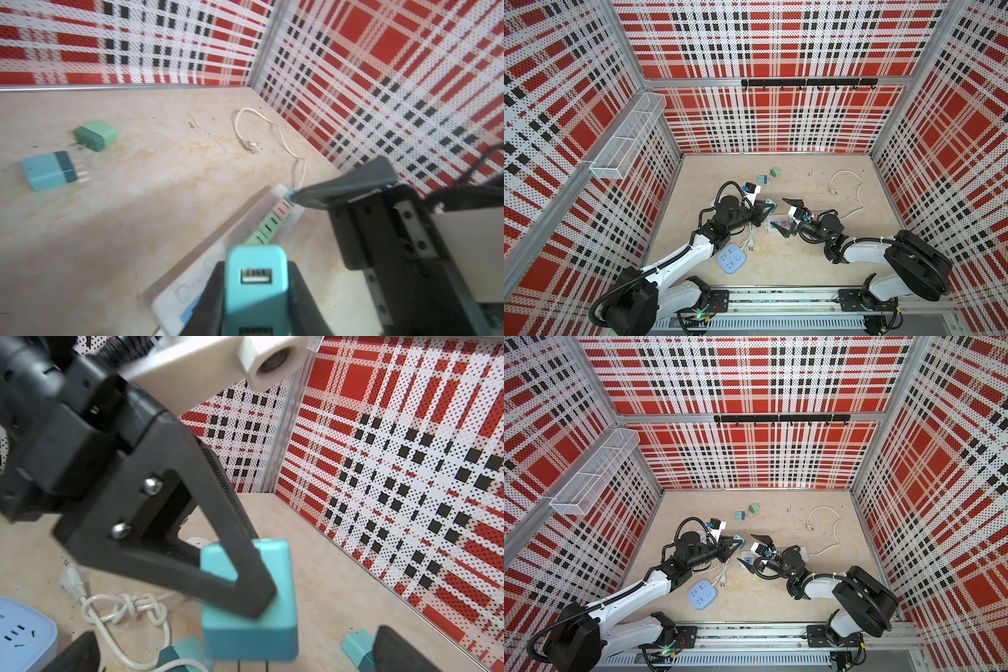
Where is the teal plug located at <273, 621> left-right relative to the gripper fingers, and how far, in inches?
0.7 inches to the right.
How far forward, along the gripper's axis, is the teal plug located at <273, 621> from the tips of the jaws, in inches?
0.6 inches.
